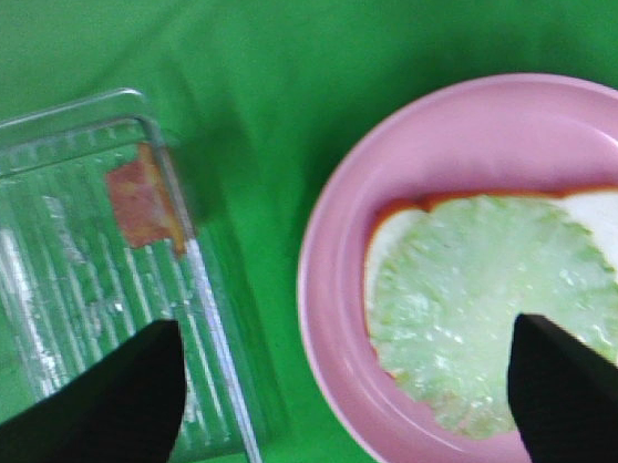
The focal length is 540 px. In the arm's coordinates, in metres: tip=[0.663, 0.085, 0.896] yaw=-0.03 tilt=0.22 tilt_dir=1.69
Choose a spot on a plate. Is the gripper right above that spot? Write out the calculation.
Plate: at (517, 131)
Going straight down, the gripper lands at: (348, 231)
Error right in the picture ~ 0.081 m
Error up in the picture ~ 0.051 m
Picture right, in the arm's axes = (cos(yaw), sin(yaw)) = (cos(-0.03), sin(-0.03)) = (1.000, -0.030)
Picture up, in the arm's axes = (-sin(yaw), cos(yaw)) = (0.030, 1.000)
Move = error right * picture right + error up * picture up = 0.081 * (1.000, -0.030) + 0.051 * (0.030, 1.000) = (0.083, 0.049) m
New position = tip + move = (0.663, 0.085) + (0.083, 0.049) = (0.746, 0.134) m
Distance to move = sqrt(0.083**2 + 0.049**2) = 0.096 m
Lined up (within 0.02 m)? 0.096 >= 0.02, so no
